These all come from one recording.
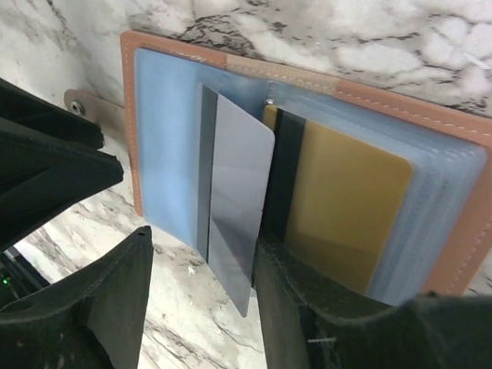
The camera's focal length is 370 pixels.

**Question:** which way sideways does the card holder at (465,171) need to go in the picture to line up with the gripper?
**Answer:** left

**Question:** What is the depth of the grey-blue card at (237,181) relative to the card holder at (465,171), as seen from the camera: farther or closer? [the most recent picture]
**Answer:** farther

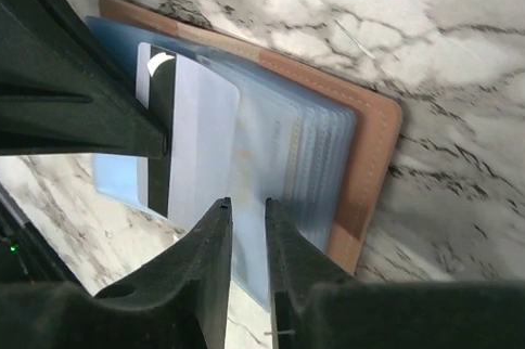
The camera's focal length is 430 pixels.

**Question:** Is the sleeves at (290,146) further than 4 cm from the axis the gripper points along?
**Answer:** Nope.

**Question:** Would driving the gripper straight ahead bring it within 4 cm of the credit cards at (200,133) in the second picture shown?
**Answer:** Yep.

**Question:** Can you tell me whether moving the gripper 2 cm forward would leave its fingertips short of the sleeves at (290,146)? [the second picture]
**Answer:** Nope.

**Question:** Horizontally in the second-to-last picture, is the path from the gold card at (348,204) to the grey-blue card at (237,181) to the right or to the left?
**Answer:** left

